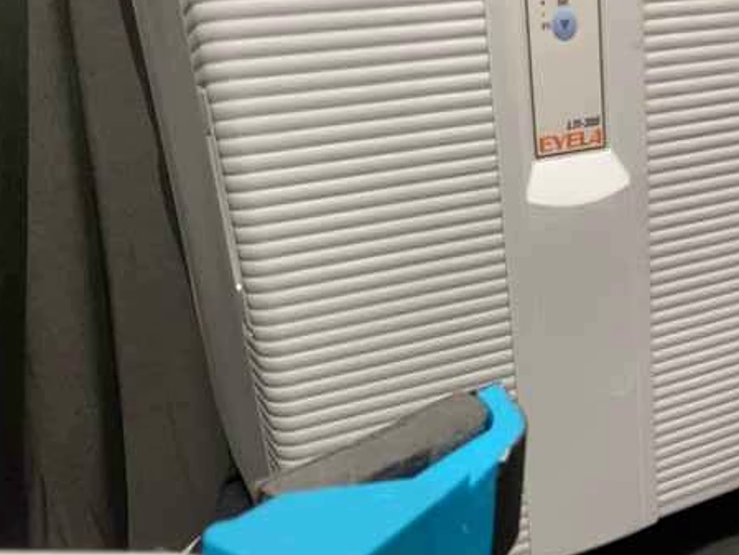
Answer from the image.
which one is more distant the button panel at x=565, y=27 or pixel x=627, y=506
pixel x=627, y=506
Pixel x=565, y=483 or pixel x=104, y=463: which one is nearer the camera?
pixel x=565, y=483
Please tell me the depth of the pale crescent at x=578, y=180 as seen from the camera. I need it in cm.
32.8
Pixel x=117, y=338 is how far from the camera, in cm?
57.9
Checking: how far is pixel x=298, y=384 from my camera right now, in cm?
30.8
